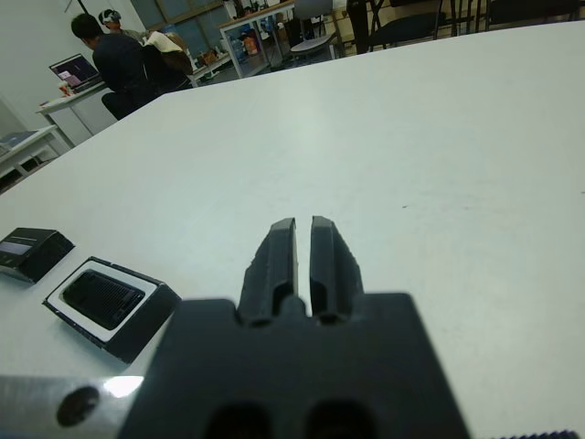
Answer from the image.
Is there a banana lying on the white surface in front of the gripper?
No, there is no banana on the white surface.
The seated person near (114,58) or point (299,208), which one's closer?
point (299,208)
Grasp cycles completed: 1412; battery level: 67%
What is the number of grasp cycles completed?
The number of grasp cycles completed is 1412.
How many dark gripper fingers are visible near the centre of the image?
Two gripper fingers.
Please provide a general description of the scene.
A dark gripper extends over a broad white tabletop, with small dark boxes resting towards the left. In the background, people are gathered near a laptop at the upper left, and chairs and further furniture stand along the far side of the room.
